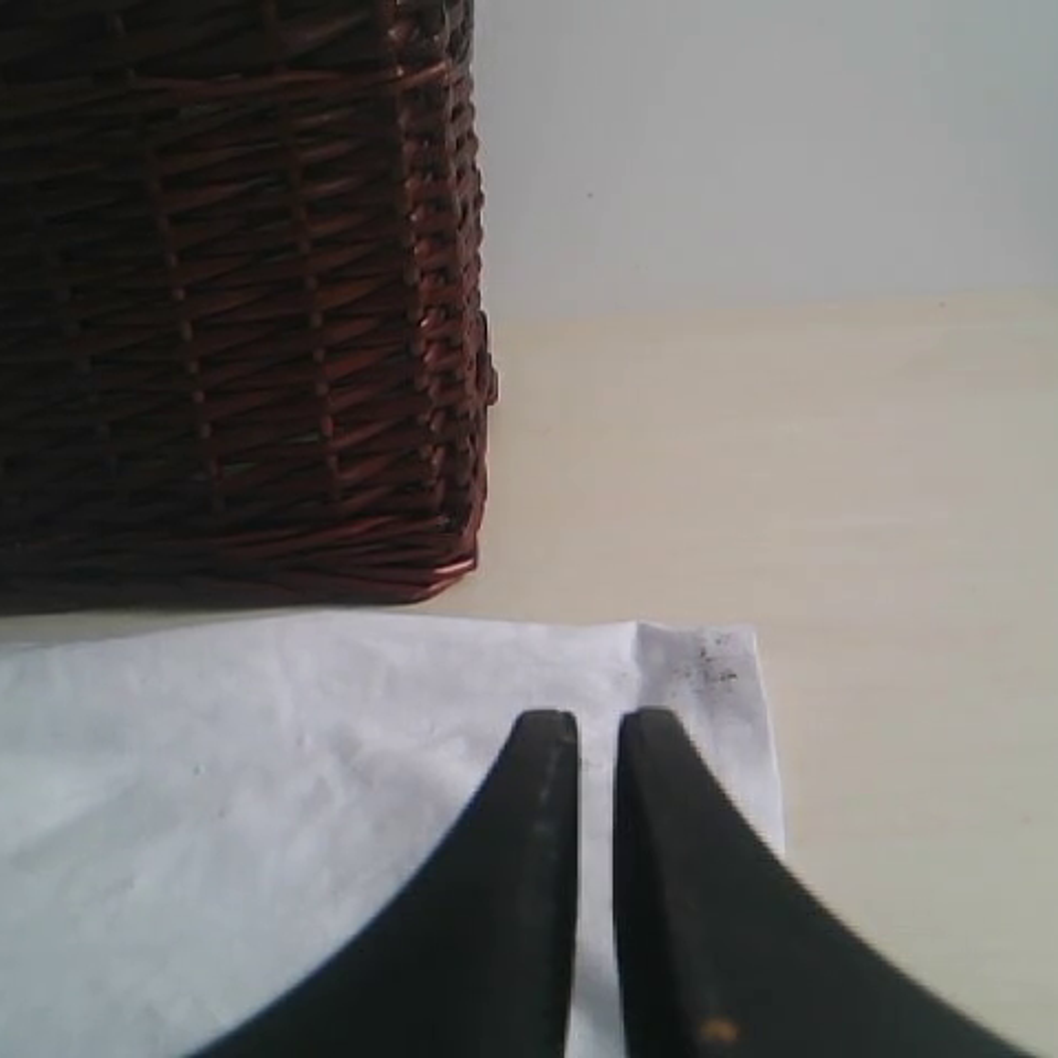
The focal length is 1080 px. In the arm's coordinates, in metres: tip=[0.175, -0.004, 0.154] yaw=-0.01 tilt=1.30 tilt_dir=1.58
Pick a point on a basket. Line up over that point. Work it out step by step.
Basket: at (179, 289)
Where the gripper would land: below the picture
Error right in the picture ~ -0.143 m
Error up in the picture ~ 0.267 m
Picture right, in the arm's axes = (cos(yaw), sin(yaw)) = (cos(-0.01), sin(-0.01)) = (1.000, -0.010)
Picture up, in the arm's axes = (-sin(yaw), cos(yaw)) = (0.010, 1.000)
Move = error right * picture right + error up * picture up = -0.143 * (1.000, -0.010) + 0.267 * (0.010, 1.000) = (-0.140, 0.268) m
New position = tip + move = (0.175, -0.004) + (-0.140, 0.268) = (0.035, 0.264) m
Distance to move = sqrt((-0.140)**2 + 0.268**2) = 0.302 m
Lined up before moving (within 0.02 m)? 0.302 >= 0.02, so no
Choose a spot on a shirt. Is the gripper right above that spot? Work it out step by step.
Shirt: at (223, 772)
Where the gripper would land: below the picture
Error right in the picture ~ -0.127 m
Error up in the picture ~ 0.164 m
Picture right, in the arm's axes = (cos(yaw), sin(yaw)) = (cos(-0.01), sin(-0.01)) = (1.000, -0.010)
Picture up, in the arm's axes = (-sin(yaw), cos(yaw)) = (0.010, 1.000)
Move = error right * picture right + error up * picture up = -0.127 * (1.000, -0.010) + 0.164 * (0.010, 1.000) = (-0.125, 0.165) m
New position = tip + move = (0.175, -0.004) + (-0.125, 0.165) = (0.050, 0.161) m
Distance to move = sqrt((-0.125)**2 + 0.165**2) = 0.207 m
Lined up (within 0.02 m)? 0.207 >= 0.02, so no
